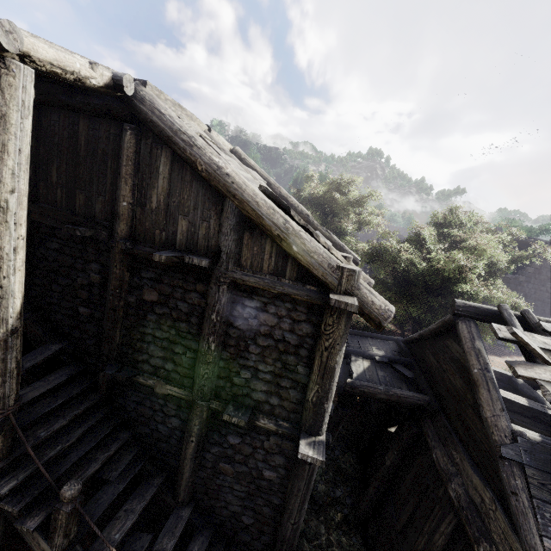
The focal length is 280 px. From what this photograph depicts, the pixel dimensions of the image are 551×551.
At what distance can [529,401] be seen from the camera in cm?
906

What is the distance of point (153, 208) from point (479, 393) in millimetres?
7707

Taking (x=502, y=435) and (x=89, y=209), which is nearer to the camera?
(x=502, y=435)

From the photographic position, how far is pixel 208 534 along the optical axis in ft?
20.9

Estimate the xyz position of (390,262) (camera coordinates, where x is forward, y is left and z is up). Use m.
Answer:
(13.41, -5.59, 0.65)

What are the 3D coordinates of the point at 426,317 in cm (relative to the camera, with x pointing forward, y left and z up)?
(1347, -739, -204)

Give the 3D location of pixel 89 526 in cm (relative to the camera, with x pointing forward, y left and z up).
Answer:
(491, 332, -447)

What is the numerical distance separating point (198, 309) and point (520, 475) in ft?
20.7

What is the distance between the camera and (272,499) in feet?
20.1

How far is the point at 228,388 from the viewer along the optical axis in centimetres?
589

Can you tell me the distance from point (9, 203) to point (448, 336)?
976cm

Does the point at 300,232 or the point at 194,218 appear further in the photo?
the point at 194,218

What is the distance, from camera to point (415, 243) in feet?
48.0

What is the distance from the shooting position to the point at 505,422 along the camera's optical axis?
5094 millimetres

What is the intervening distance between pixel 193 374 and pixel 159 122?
515 centimetres

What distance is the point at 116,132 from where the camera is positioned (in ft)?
18.4

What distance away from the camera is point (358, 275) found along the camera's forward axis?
16.6ft

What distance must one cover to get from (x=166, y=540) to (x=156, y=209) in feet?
22.7

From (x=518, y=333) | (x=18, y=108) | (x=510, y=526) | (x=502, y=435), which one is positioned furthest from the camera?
(x=518, y=333)

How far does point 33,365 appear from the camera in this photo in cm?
580

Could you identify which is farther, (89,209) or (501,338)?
(89,209)

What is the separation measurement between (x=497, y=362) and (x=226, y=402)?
19.2 m

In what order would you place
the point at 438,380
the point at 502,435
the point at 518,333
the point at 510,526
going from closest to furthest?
the point at 510,526 < the point at 502,435 < the point at 518,333 < the point at 438,380
